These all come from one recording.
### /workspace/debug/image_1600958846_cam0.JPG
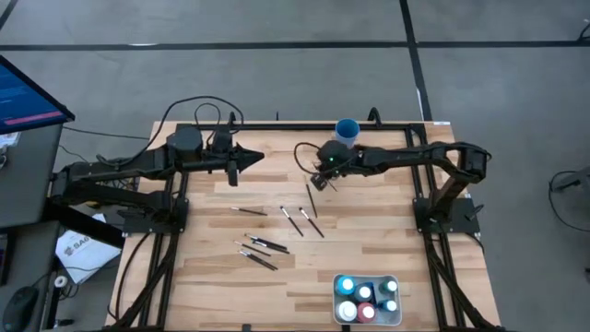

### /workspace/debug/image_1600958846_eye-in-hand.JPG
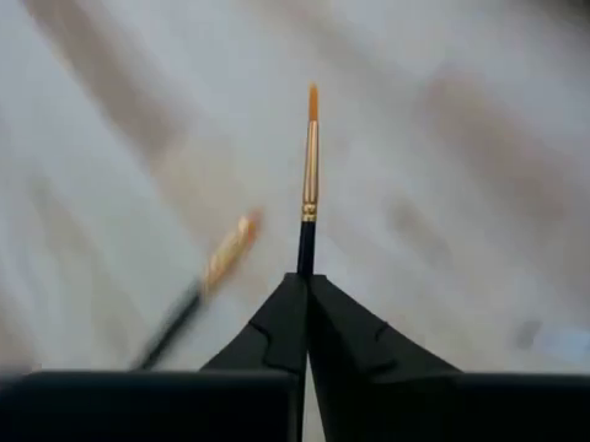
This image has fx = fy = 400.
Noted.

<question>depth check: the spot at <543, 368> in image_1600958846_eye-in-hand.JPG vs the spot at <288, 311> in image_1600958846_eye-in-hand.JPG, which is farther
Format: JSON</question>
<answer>{"value": "spot at <543, 368> in image_1600958846_eye-in-hand.JPG"}</answer>
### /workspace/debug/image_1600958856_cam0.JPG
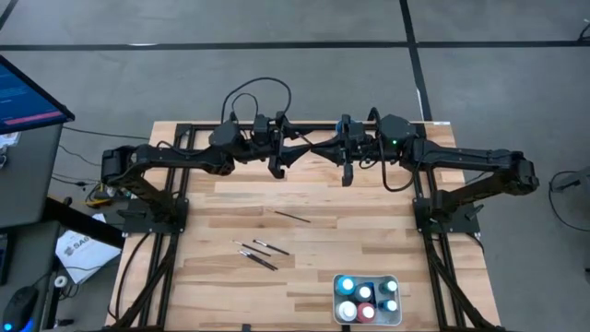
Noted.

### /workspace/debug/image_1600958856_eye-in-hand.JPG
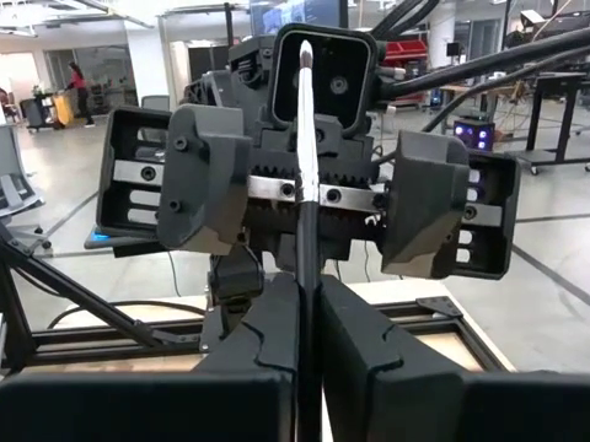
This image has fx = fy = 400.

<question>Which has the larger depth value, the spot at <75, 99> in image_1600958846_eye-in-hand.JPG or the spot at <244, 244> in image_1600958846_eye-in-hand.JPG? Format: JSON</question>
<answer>{"value": "spot at <75, 99> in image_1600958846_eye-in-hand.JPG"}</answer>
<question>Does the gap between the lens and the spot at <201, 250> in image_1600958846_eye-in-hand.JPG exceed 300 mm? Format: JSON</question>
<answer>{"value": false}</answer>
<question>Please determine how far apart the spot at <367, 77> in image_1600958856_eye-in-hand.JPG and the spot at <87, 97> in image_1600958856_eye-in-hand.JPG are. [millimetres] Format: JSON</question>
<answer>{"value_mm": 6207}</answer>
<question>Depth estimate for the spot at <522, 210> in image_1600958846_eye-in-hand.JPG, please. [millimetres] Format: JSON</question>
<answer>{"value_mm": 182}</answer>
